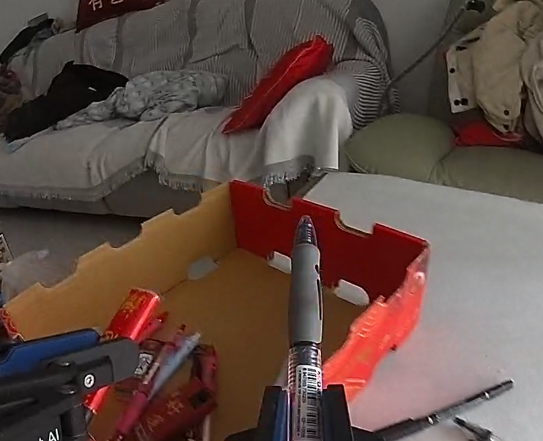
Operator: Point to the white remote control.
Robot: I don't see any white remote control in this image.
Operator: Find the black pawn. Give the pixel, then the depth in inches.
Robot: I can't tell, because I don't see any black pawn.
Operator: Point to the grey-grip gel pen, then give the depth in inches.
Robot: (304, 369), 4.8 inches
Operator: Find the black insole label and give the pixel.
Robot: I don't see any black insole label in this image.
